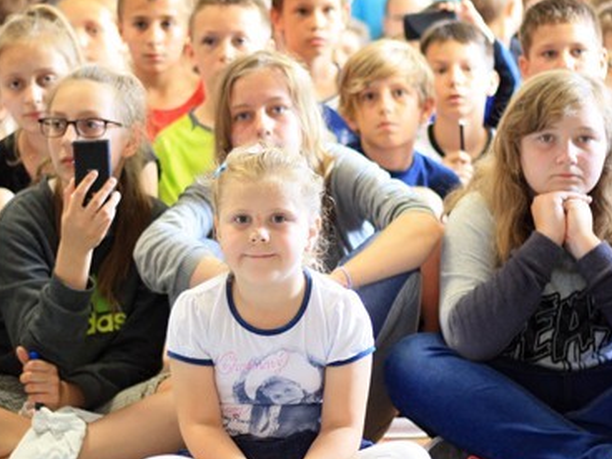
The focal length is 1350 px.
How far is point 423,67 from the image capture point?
309cm

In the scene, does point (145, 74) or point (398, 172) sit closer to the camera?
point (398, 172)

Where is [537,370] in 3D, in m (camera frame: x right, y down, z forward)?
(0.40, 0.24, 2.34)

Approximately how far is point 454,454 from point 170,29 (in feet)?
5.83

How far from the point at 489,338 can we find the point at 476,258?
174 mm

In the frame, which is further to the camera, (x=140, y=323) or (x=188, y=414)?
(x=140, y=323)

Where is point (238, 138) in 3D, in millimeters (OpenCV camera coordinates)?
(-127, -171, 2550)

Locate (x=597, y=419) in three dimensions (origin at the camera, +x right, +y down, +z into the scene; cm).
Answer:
(49, 32, 229)

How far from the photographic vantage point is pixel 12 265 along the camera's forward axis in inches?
97.4

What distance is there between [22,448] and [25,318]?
0.77 ft

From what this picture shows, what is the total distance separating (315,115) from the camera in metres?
2.59

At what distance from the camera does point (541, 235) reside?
2236 mm

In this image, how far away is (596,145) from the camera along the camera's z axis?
2.33 m

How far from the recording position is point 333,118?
329 centimetres

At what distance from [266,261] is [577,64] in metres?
1.43

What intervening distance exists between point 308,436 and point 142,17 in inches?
73.0

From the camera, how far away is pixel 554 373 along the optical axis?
7.64 ft

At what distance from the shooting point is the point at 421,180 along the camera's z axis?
302 centimetres

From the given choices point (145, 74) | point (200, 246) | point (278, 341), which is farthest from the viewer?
point (145, 74)

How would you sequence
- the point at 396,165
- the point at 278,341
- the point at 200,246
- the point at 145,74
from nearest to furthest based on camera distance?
the point at 278,341
the point at 200,246
the point at 396,165
the point at 145,74

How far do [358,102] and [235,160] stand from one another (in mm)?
1060

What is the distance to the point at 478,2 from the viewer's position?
4289 mm

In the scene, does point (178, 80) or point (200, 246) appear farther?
point (178, 80)
